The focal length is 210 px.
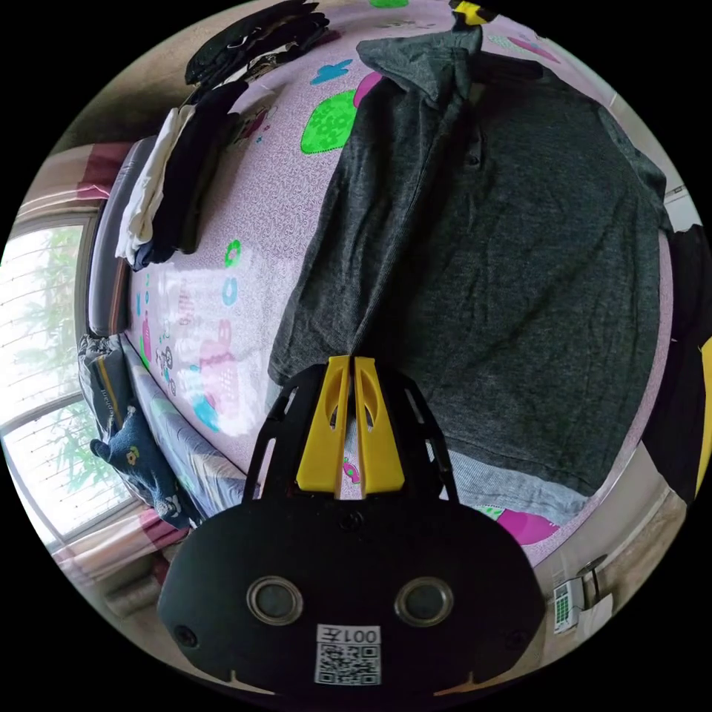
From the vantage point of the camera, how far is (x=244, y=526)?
0.041 m

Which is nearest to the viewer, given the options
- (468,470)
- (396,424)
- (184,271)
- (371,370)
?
(396,424)

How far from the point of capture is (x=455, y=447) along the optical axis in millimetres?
174

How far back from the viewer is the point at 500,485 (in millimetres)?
156

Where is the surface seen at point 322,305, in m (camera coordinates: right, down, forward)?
(-0.033, -0.052, 0.187)

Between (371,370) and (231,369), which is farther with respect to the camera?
(231,369)

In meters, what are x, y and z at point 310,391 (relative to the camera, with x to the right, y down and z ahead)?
(-0.023, 0.014, 0.096)

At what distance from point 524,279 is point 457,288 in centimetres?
5.6

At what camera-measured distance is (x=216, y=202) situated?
0.231 m

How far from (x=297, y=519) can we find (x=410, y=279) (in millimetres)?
171

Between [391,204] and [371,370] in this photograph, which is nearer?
[371,370]

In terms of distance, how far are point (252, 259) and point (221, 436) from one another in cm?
31.9

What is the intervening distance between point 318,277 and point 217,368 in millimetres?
234

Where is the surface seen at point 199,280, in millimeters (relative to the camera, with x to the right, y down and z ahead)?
(-264, -135, 272)

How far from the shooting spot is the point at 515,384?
5.76 inches

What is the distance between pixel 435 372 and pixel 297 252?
0.182 metres

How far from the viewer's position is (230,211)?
0.730 feet

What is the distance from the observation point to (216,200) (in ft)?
0.758

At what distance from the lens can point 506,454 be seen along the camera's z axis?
0.154 m

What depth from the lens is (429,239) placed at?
14.9cm

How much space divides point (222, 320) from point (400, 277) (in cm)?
25.3

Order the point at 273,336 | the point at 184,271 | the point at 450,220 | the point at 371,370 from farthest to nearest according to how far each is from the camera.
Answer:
the point at 184,271 > the point at 273,336 > the point at 450,220 > the point at 371,370

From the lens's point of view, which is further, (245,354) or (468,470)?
(245,354)
